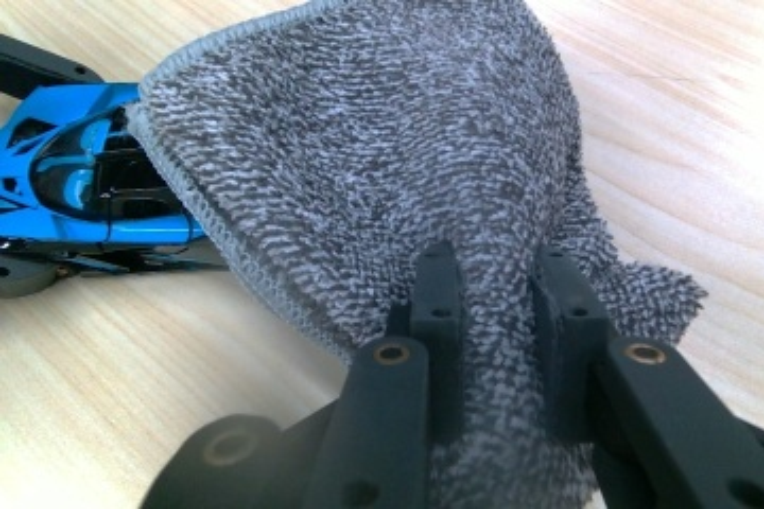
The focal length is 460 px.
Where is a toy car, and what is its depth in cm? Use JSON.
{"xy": [92, 211], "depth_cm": 14.1}
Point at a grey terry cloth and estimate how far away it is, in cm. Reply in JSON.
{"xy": [357, 132], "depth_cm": 10.9}
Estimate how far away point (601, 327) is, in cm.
7.1
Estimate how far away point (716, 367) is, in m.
0.142
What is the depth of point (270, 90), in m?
0.101
